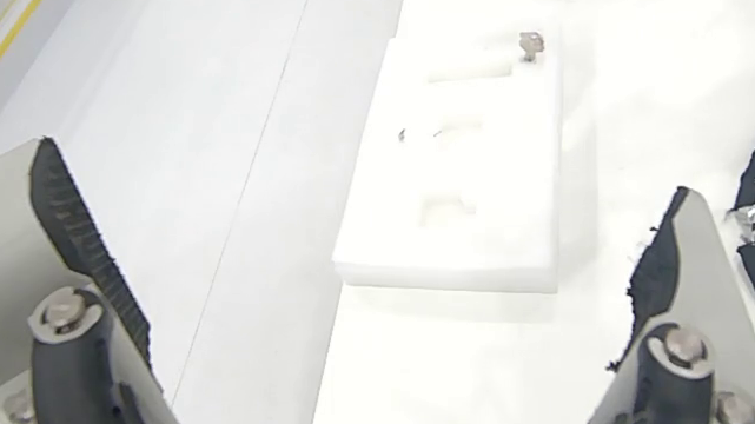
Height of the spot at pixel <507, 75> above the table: 3.0 cm.
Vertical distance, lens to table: 46.4 cm.
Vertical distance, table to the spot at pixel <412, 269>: 2.8 cm.
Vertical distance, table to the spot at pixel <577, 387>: 0.0 cm.
